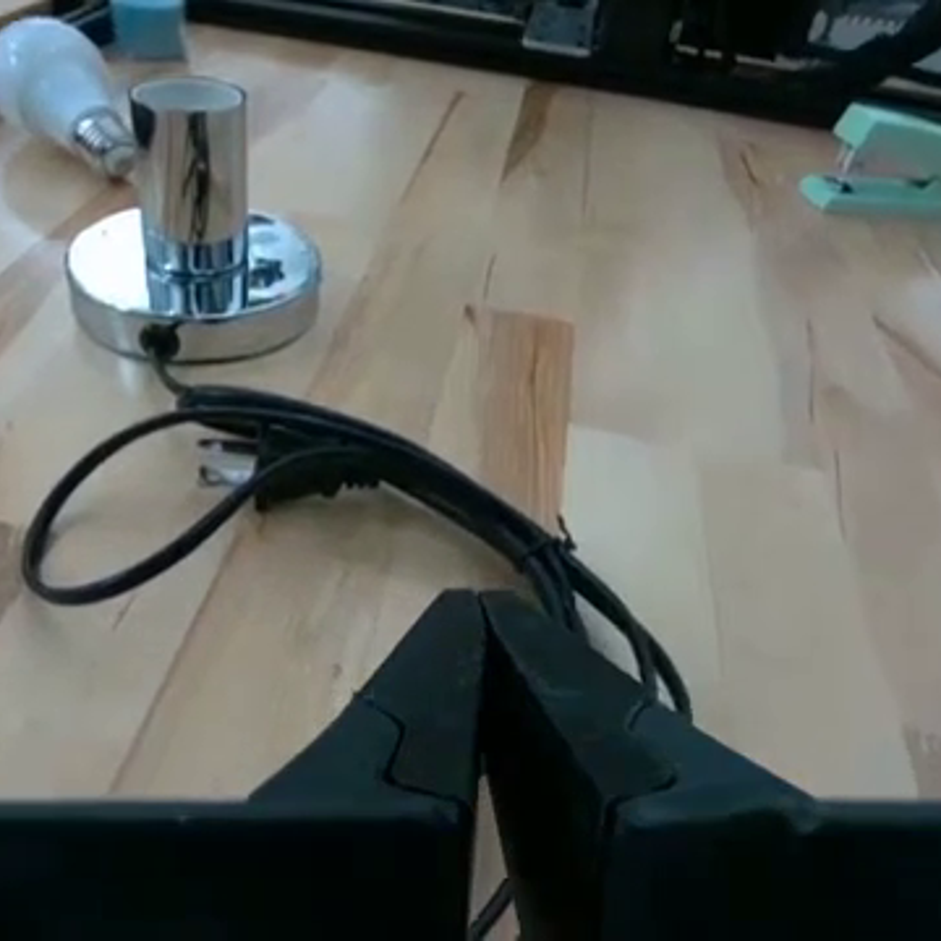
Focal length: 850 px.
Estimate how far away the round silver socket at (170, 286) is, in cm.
30.8
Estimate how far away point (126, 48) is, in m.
0.557
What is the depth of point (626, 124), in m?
0.567
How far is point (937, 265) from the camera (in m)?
0.446
